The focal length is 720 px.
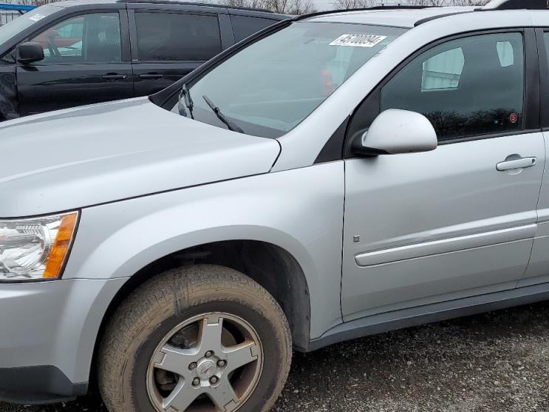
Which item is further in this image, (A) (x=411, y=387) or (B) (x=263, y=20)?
(B) (x=263, y=20)

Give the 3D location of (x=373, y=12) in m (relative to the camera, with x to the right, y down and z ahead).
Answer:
(0.51, -1.00, 3.76)

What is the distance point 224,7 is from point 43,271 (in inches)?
245

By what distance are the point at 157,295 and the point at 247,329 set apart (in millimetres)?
393

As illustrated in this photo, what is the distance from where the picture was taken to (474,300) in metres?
3.40

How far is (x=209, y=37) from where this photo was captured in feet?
26.3

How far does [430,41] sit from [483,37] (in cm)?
34

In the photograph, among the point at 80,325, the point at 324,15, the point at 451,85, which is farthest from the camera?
the point at 324,15

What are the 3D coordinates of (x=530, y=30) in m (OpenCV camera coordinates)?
(1.24, -0.85, 3.47)

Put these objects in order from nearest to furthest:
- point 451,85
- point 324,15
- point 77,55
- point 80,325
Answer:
point 80,325 → point 451,85 → point 324,15 → point 77,55

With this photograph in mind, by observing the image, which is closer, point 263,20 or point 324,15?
point 324,15

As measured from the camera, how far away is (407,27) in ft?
10.7

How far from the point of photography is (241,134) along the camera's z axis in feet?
9.93

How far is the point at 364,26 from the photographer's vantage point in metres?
3.49

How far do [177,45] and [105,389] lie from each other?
571 centimetres

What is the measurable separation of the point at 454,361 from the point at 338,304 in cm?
96

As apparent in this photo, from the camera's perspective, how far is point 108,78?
7621mm

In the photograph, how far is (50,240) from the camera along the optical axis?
2.51 metres

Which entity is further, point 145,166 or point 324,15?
point 324,15

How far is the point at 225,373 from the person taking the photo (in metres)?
2.81

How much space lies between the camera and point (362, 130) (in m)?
2.99

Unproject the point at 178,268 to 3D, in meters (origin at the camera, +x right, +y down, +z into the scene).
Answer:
(-0.36, 0.24, 2.76)

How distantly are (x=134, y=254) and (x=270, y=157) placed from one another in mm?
652
